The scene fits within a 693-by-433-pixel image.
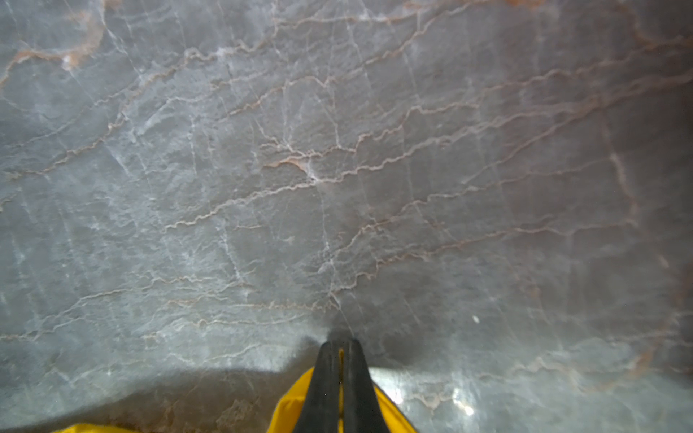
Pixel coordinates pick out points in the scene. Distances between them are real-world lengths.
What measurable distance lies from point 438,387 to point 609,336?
0.059 m

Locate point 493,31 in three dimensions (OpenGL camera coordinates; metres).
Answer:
(0.050, 0.055, -0.078)

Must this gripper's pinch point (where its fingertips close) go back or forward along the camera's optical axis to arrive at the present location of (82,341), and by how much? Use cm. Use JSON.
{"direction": "forward", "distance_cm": 2.5}

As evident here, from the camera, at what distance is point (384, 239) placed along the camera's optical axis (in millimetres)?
91

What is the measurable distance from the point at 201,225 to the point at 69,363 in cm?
10.5

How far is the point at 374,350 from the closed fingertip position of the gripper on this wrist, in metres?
0.013

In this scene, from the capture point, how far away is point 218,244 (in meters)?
0.102

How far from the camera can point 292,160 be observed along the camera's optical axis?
0.093 metres

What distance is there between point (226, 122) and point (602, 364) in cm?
15.8

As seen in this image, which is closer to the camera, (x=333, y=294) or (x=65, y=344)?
(x=333, y=294)

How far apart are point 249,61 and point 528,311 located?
13.2 cm

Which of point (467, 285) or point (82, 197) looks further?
point (82, 197)

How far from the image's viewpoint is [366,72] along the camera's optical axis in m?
0.086

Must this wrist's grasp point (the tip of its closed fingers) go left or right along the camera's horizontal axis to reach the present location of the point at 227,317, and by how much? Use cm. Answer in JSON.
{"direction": "left", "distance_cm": 4.9}

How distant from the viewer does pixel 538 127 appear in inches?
3.10

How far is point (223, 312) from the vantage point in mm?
105

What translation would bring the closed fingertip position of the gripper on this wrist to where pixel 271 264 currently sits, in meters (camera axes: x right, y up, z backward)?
(-0.028, 0.032, -0.004)

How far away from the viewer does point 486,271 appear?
0.282 feet

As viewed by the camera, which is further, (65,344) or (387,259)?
(65,344)

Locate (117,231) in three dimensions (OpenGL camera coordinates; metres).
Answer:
(-0.101, -0.006, -0.110)

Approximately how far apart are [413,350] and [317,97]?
96 mm

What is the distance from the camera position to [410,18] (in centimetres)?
8.1

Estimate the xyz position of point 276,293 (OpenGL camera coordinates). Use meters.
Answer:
(-0.026, -0.030, -0.100)

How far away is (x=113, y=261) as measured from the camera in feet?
0.367

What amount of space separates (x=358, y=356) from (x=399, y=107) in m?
0.081
